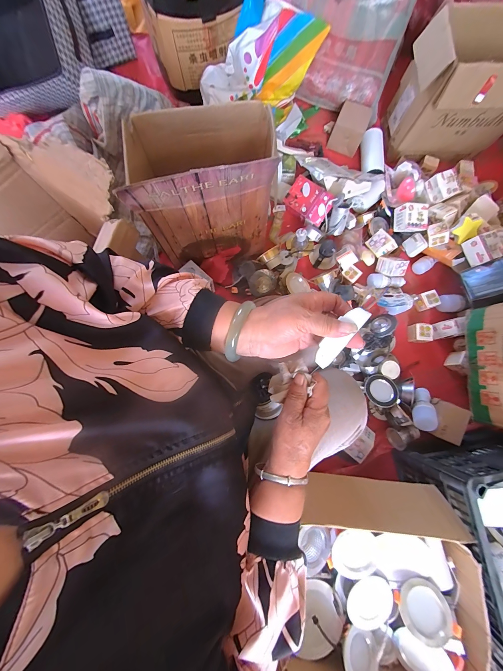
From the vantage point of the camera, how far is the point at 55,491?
0.461 ft

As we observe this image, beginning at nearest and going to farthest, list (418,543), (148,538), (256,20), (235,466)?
(148,538), (235,466), (418,543), (256,20)

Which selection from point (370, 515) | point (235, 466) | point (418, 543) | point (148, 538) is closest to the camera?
point (148, 538)

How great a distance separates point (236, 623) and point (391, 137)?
4.397ft

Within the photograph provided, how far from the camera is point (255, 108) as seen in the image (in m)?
0.590

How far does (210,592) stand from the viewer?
0.197m

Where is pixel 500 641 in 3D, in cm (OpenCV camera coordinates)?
(50.8, 62.4, 51.6)

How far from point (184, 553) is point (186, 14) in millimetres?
1265

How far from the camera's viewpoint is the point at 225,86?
0.917m

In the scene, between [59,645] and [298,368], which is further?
[298,368]

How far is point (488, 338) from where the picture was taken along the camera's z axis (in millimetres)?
679

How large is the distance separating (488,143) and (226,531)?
4.757 feet

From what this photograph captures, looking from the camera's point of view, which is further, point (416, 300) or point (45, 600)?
point (416, 300)

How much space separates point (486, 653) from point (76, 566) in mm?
831

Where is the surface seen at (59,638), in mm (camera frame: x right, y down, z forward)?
(-91, 143, 120)

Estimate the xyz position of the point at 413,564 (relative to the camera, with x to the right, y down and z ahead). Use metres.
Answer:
(0.368, 0.518, 0.574)

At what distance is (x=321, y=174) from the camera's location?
82.2 cm

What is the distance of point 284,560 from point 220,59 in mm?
1352

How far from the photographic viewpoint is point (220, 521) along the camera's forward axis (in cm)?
22.1

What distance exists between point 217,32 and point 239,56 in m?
0.096

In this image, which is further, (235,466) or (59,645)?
(235,466)

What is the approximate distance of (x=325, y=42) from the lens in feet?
2.795

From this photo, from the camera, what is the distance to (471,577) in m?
0.531
